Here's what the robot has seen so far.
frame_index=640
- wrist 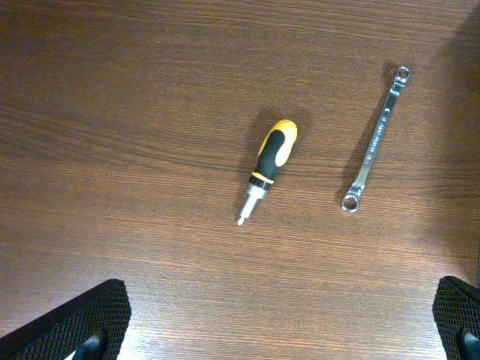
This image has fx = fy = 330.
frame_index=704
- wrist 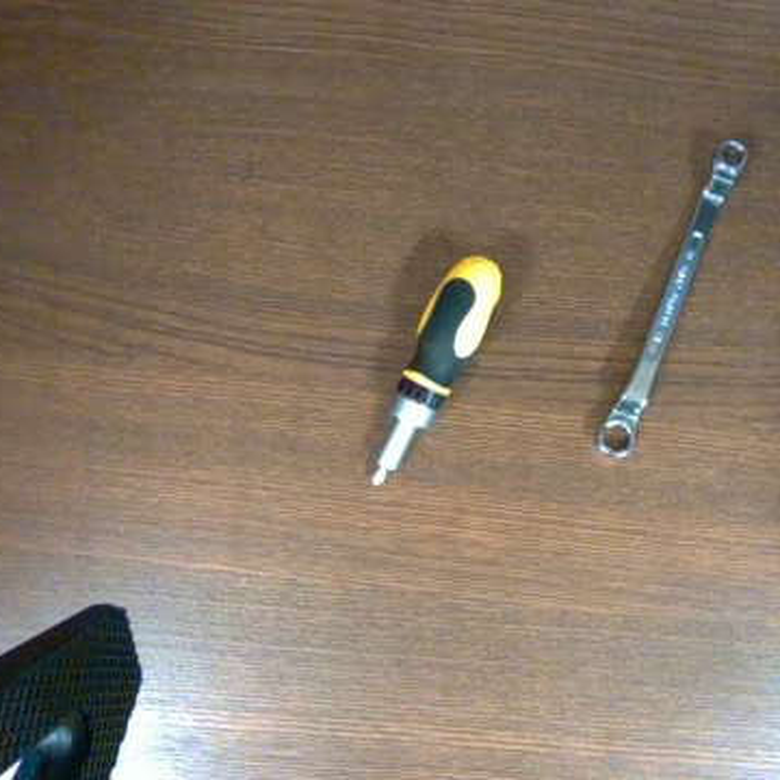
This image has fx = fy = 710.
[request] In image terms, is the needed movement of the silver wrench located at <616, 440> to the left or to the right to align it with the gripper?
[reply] Left
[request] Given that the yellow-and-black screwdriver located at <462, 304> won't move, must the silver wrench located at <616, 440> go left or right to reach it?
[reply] Left
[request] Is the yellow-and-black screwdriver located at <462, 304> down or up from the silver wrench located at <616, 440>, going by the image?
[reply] Up
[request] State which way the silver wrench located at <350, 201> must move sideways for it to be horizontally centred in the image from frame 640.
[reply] Left
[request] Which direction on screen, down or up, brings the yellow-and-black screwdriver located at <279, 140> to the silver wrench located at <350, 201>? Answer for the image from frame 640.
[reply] Down
